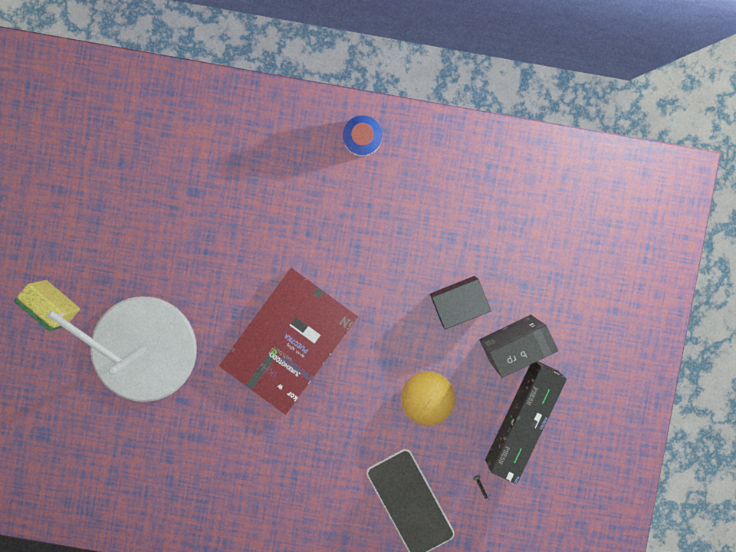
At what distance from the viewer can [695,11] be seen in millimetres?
1935

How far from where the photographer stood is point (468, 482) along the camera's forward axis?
6.631 feet

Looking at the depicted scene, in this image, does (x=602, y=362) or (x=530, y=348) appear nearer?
(x=530, y=348)

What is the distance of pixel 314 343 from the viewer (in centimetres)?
198.1

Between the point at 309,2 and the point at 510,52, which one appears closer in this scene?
the point at 309,2

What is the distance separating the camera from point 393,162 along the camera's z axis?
78.48 inches

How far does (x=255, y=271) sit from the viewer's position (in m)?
2.00

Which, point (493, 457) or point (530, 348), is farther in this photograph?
point (493, 457)

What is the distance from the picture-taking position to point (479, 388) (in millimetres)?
2013

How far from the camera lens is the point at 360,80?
2.90 meters

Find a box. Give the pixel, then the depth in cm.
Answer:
(524,421), 191.8 cm

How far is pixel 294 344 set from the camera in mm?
1981

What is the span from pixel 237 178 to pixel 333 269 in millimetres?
193

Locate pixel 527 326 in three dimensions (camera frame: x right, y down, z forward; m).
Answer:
(0.222, 0.071, 1.902)

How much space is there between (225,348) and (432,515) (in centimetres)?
39.2

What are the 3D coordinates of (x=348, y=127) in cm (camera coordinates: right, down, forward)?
(-2.7, -20.7, 190.2)

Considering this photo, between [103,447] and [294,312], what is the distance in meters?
0.35

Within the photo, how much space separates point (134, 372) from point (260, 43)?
3.632ft
